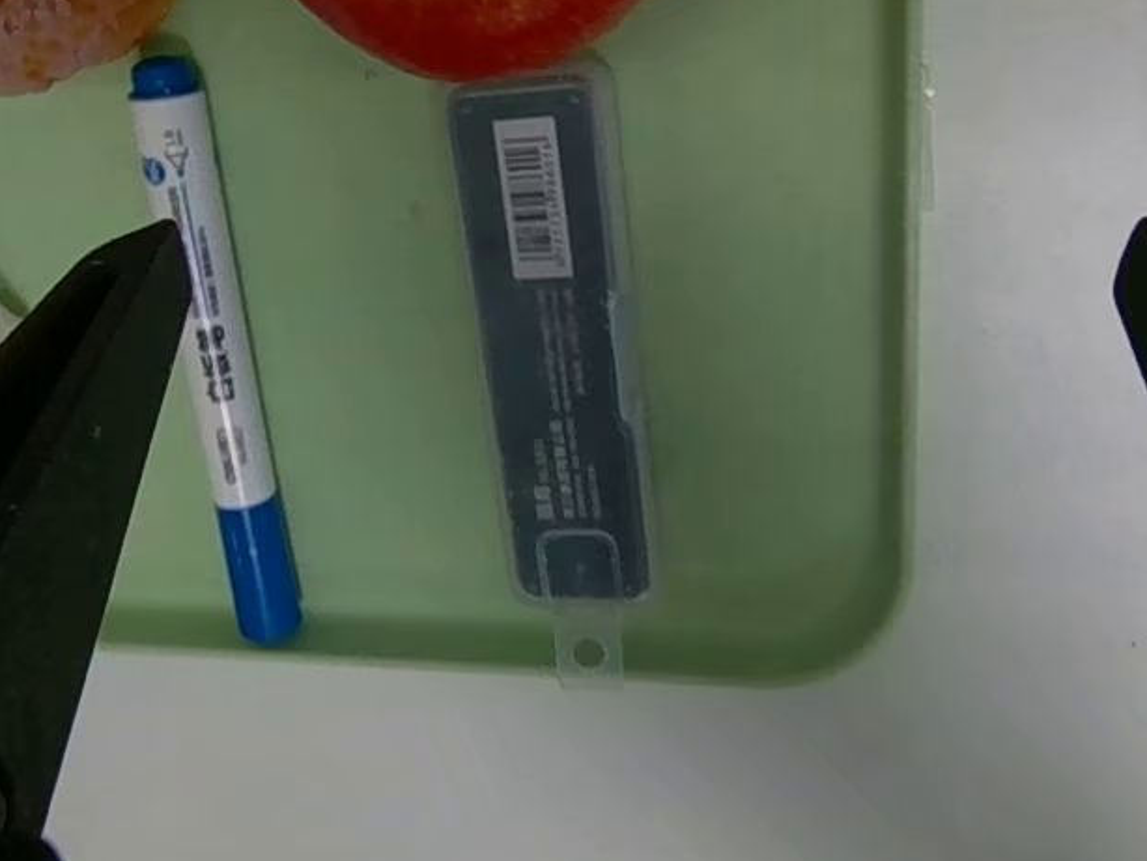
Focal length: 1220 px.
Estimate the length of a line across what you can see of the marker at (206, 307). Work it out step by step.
True size: about 14.7 cm
Edges: (159, 56), (270, 645)
Size in pixels = sqrt((270 - 159)^2 + (645 - 56)^2) = 599 px
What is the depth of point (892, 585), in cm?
28.4
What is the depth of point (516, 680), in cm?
31.6
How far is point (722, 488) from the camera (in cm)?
28.6
